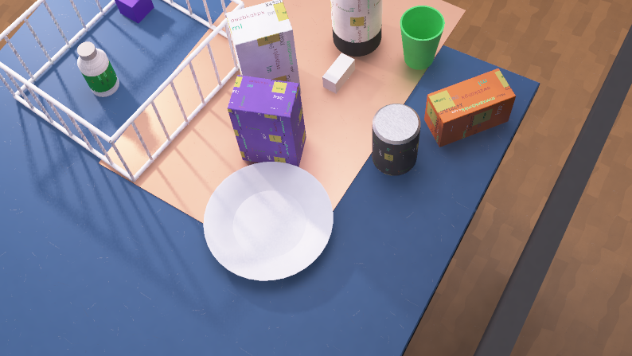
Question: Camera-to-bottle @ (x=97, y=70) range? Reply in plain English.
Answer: That's 1.30 m.

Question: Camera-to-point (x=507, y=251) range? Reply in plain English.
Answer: That's 2.11 m.

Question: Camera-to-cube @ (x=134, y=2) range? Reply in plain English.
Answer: That's 1.40 m.

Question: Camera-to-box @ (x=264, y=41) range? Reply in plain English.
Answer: That's 1.19 m.

